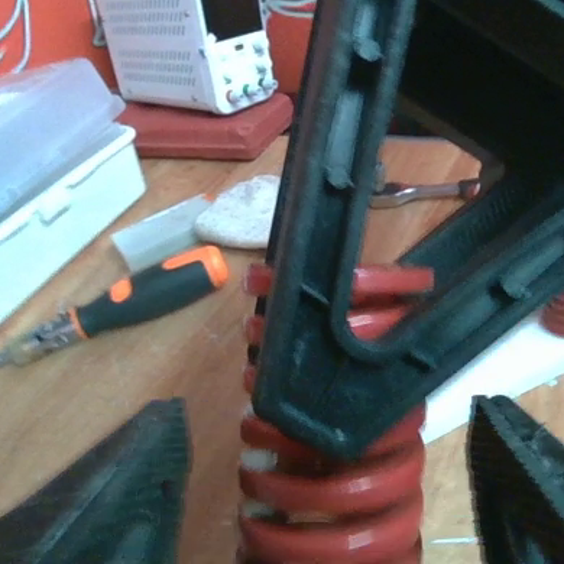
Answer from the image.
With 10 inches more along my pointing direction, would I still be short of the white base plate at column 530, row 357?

No

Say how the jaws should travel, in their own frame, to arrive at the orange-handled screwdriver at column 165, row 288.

Left: 4.7 inches, then down: 6.0 inches, then forward: 11.2 inches

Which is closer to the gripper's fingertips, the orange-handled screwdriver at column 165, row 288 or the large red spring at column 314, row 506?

The large red spring

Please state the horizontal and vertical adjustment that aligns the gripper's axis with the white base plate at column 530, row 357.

Right: 4.7 inches, then down: 5.5 inches

